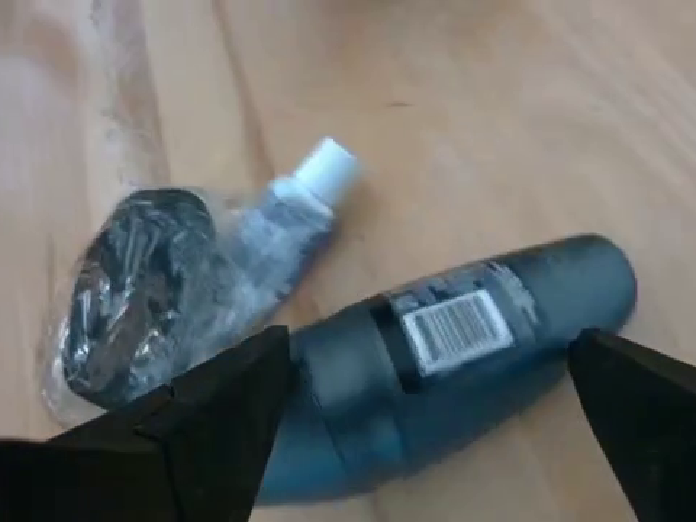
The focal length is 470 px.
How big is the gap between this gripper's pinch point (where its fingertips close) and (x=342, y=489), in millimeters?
38

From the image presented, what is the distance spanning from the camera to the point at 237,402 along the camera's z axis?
3.13 inches

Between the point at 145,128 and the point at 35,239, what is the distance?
7.3cm

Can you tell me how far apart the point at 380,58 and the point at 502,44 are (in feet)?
0.154

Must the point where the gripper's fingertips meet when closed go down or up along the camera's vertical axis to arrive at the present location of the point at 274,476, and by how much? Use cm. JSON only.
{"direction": "down", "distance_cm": 2.8}

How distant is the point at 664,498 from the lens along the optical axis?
7.3 centimetres

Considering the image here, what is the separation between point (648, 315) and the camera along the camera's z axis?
0.113 meters

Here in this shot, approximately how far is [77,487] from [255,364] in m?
0.043

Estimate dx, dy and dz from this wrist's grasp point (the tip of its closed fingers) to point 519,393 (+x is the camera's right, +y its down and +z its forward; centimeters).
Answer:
(2.2, 1.2, 0.0)

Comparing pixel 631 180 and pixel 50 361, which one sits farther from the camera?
pixel 50 361

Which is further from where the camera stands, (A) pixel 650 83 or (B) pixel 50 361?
(B) pixel 50 361

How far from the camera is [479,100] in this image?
0.157 meters

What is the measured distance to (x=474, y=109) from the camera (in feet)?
0.514

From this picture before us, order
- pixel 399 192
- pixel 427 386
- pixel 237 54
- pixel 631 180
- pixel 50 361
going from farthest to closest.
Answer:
1. pixel 237 54
2. pixel 50 361
3. pixel 399 192
4. pixel 631 180
5. pixel 427 386

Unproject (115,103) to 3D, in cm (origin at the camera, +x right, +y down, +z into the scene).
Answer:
(-11.6, -7.9, 24.7)

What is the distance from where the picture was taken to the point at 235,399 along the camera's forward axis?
0.079 meters

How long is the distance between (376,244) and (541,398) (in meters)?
0.067

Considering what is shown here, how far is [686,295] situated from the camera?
11.1cm

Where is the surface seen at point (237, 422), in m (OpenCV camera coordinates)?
(-0.018, 0.027, 0.080)

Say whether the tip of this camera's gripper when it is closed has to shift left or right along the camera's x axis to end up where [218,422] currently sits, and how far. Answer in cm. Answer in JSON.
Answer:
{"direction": "left", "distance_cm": 3.9}

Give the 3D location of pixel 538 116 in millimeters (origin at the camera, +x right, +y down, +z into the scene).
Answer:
(61, -46, 146)

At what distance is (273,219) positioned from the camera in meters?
0.157

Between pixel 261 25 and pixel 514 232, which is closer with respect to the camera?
pixel 514 232

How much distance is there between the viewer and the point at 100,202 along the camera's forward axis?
0.221m

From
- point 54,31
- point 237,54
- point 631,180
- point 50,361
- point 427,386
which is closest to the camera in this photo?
point 427,386

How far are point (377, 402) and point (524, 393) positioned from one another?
0.036 metres
